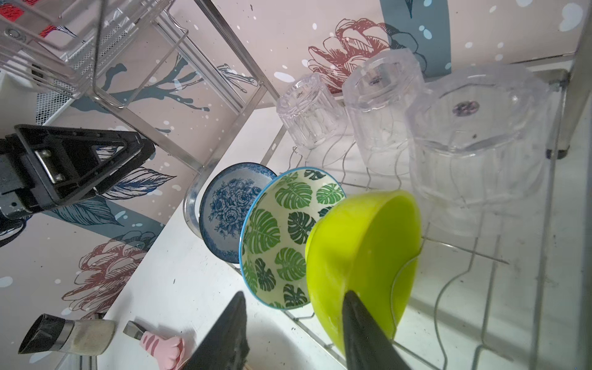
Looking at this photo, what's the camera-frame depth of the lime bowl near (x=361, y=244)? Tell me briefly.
About 115mm.
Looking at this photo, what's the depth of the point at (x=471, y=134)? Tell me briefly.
About 117mm.
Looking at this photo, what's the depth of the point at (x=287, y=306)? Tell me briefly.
About 185mm.
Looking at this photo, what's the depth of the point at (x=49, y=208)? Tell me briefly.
About 178mm.
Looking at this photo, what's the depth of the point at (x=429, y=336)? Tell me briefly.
About 185mm.
